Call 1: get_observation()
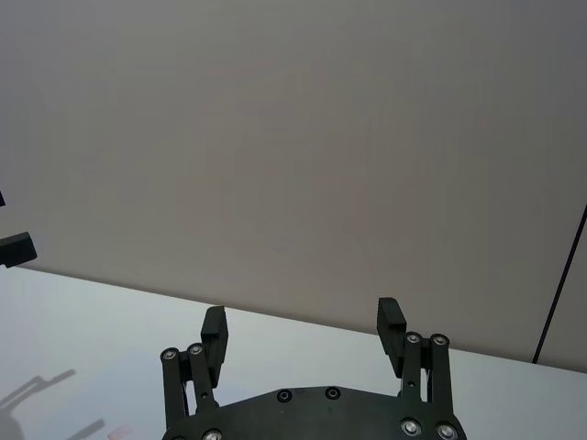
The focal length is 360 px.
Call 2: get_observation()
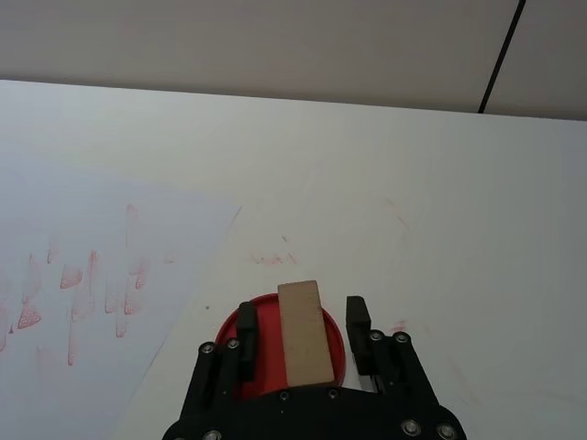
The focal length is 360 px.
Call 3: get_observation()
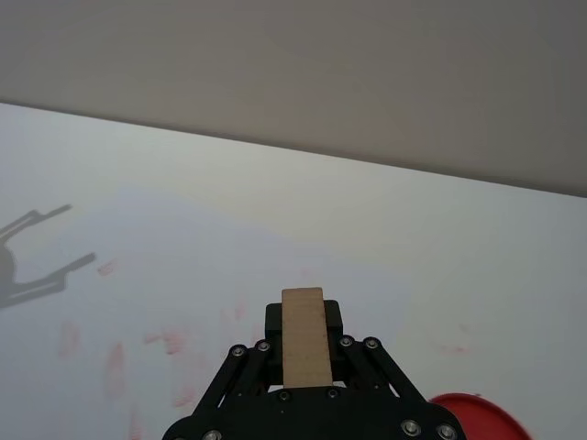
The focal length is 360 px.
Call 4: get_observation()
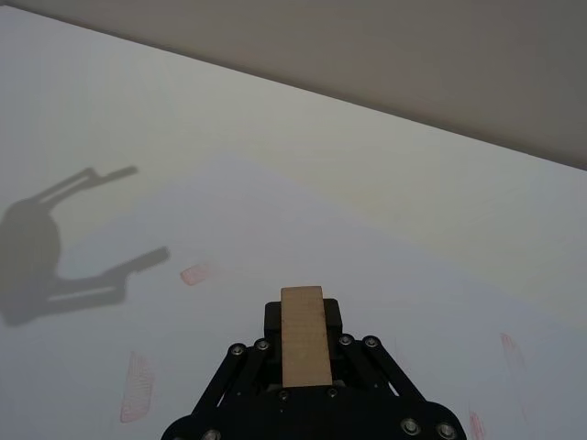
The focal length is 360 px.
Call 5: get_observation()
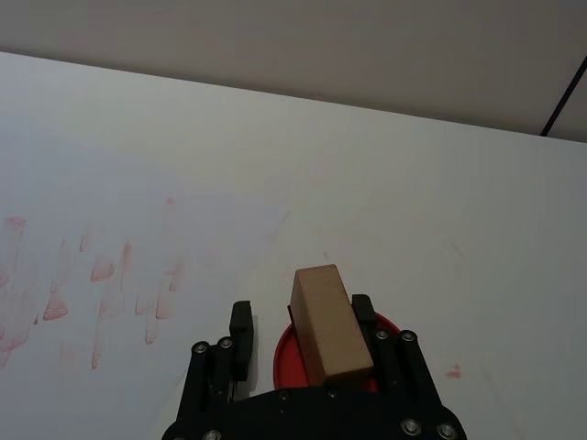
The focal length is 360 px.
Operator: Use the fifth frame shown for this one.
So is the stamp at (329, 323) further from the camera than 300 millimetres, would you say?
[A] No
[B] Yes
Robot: A
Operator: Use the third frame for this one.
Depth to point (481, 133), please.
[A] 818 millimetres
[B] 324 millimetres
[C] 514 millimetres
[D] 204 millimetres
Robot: B
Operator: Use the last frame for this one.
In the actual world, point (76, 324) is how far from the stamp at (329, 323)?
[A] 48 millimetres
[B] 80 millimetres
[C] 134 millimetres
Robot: C
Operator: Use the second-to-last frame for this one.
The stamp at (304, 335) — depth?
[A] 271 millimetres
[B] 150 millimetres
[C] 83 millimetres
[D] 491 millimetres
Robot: B
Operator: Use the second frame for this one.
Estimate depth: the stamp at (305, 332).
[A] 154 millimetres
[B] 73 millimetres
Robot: A
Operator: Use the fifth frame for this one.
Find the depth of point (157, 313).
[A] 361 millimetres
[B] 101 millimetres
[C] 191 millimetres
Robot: C
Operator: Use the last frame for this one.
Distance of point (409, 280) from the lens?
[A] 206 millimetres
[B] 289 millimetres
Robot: A
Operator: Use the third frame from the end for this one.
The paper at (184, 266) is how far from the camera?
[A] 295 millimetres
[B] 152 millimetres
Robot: A
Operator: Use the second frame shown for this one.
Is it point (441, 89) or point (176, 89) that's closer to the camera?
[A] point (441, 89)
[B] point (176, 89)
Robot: A
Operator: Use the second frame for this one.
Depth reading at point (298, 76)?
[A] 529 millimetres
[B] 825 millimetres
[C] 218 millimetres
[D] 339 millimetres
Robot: D
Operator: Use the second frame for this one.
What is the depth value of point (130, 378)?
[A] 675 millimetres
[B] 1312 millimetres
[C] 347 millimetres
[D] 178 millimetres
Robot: D
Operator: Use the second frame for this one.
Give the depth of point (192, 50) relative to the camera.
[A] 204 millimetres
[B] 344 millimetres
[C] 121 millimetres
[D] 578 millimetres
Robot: B
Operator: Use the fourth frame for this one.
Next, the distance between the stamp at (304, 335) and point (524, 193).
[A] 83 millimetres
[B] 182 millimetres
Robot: B
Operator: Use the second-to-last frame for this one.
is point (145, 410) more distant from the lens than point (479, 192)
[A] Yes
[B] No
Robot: B
